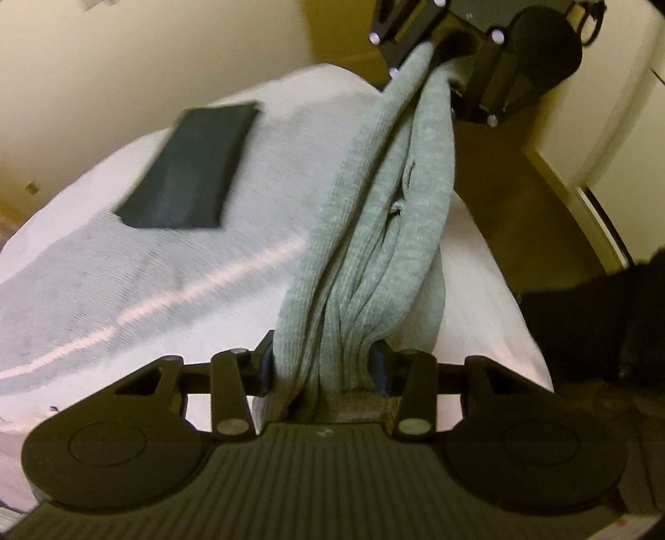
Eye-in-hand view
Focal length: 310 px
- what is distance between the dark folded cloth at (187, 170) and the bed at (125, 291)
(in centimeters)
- Going straight from the dark folded cloth at (187, 170) to the bed at (125, 291) covers 27.1cm.
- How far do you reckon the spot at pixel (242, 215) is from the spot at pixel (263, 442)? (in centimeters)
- The distance separating the spot at pixel (242, 215) and the spot at pixel (263, 442) is roughly 50.8cm.
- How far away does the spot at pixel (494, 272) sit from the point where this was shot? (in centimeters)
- Seen from the camera, the spot at pixel (494, 272) lies at a depth of 43.2cm.
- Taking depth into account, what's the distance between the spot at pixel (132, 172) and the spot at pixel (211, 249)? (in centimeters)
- The distance of the spot at pixel (132, 172) from the spot at pixel (211, 249) is about 40.7cm.
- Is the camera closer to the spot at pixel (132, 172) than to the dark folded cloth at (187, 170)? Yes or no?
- no
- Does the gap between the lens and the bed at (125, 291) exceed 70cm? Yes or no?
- no
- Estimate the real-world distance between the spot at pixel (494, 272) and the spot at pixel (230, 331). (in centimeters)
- A straight line from the spot at pixel (494, 272) to the spot at pixel (230, 331) would be 41.3cm long.
